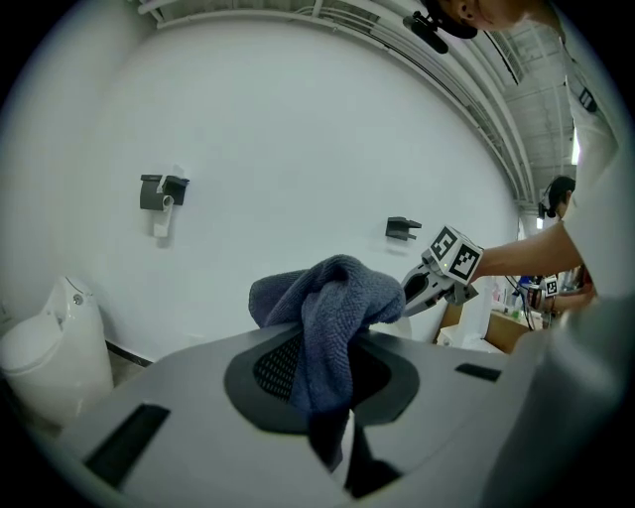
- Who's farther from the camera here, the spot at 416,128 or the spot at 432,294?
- The more distant is the spot at 416,128.
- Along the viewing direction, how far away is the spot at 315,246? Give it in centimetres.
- Depth: 65.1 cm.
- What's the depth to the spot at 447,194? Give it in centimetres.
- Roughly 86.4 cm.
